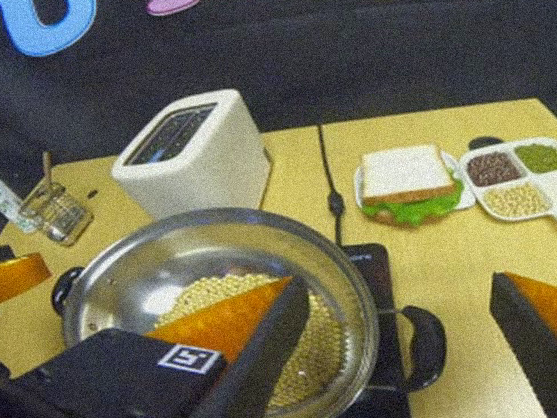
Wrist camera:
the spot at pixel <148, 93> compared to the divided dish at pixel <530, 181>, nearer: the divided dish at pixel <530, 181>
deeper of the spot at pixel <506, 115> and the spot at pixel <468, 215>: the spot at pixel <506, 115>
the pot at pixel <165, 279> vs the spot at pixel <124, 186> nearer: the pot at pixel <165, 279>
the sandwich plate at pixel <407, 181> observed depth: 0.325 metres
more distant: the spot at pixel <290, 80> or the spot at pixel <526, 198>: the spot at pixel <290, 80>
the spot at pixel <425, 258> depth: 0.305 metres
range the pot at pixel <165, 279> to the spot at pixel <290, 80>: 0.467 metres
